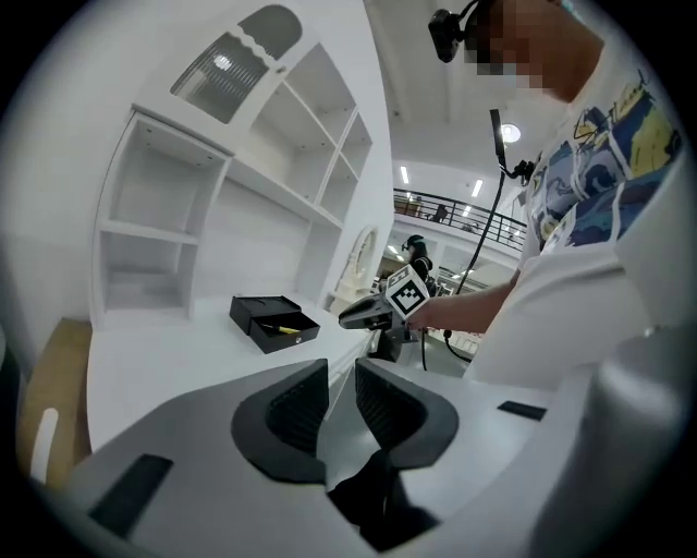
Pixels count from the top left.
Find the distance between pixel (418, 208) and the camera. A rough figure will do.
I'd estimate 13 feet.
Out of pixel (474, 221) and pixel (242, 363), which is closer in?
Pixel (242, 363) sits closer.
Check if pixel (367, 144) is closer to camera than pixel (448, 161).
yes
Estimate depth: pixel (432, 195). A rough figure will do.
I'd estimate 13 feet.
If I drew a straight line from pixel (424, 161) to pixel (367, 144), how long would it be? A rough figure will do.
13 feet or so.
